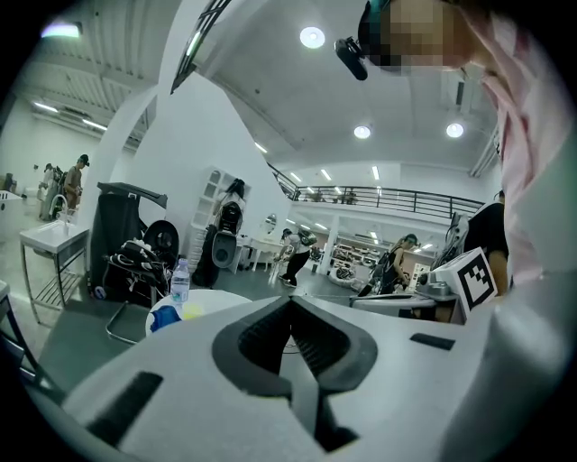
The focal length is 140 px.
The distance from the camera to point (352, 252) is 15.8 ft.
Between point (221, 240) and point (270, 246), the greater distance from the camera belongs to point (270, 246).
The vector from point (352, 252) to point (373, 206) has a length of 6.1 ft.
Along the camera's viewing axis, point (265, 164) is 10.6 ft out.
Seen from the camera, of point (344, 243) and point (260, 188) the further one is point (344, 243).
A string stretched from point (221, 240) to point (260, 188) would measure 6.7 ft.
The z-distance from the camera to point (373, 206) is 13.7 ft.
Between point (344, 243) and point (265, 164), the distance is 14.9 ft.
